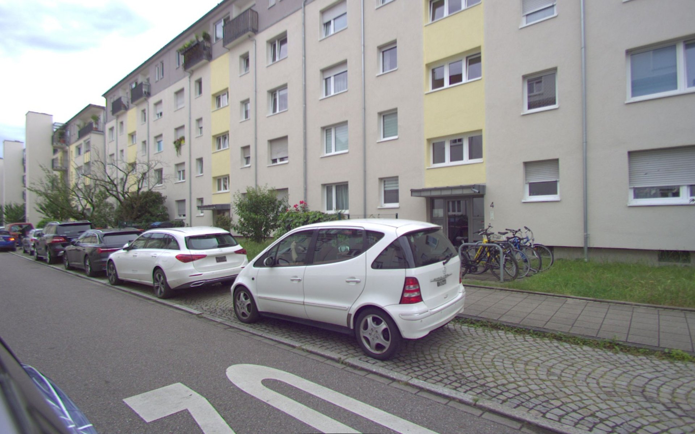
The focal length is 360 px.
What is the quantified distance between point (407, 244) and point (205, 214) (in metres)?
23.1

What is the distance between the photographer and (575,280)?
687 centimetres

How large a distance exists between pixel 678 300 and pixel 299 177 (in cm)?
1522

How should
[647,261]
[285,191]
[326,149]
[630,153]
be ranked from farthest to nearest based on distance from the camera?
[285,191] → [326,149] → [630,153] → [647,261]

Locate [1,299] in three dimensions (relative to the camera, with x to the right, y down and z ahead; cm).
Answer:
(-728, 173, 772)

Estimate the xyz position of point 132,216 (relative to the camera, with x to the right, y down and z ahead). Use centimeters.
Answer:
(-1477, 7, 2545)

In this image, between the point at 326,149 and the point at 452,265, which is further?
the point at 326,149

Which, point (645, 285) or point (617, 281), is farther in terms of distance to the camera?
point (617, 281)

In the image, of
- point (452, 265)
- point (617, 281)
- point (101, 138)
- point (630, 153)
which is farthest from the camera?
point (101, 138)

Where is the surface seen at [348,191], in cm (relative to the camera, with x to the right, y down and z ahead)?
(28, -104, 1625)

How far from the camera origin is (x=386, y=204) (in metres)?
15.2

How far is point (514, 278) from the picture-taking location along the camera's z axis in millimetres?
7585

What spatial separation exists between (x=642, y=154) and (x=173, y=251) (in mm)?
12065

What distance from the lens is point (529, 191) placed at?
1158 cm

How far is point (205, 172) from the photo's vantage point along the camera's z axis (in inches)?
976

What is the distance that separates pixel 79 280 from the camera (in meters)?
10.8

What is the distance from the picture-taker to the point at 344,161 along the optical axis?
16.4 metres

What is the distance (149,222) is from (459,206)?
71.1 feet

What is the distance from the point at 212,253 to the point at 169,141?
24.6 metres

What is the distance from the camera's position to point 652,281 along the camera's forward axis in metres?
5.97

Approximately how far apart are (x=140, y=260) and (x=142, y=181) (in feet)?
72.0

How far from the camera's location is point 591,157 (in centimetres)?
1032

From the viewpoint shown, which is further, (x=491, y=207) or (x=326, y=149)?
(x=326, y=149)
